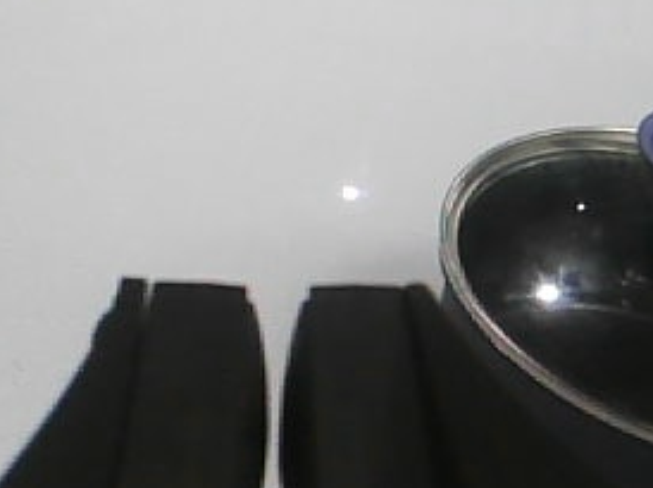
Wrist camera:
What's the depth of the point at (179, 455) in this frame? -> 9.1 centimeters
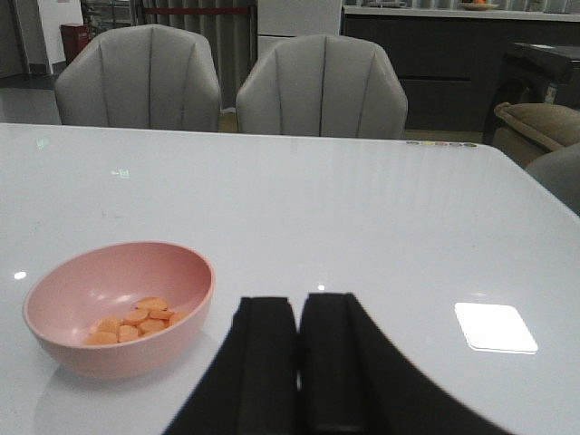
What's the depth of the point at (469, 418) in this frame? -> 7.0 centimeters
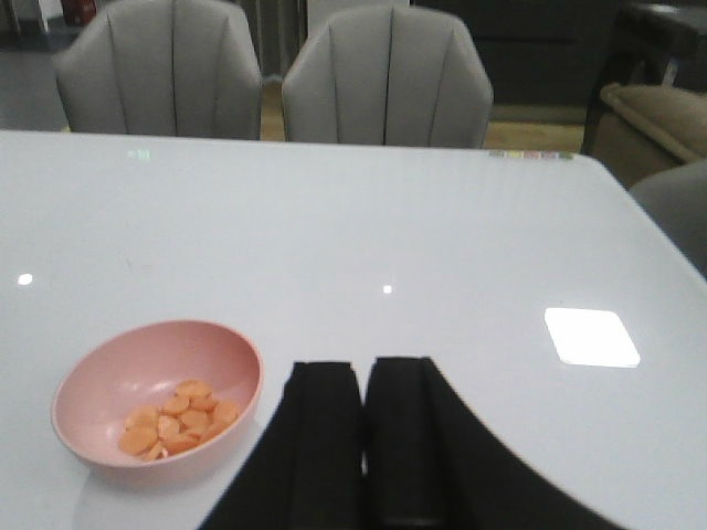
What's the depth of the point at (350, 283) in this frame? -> 57.0 centimeters
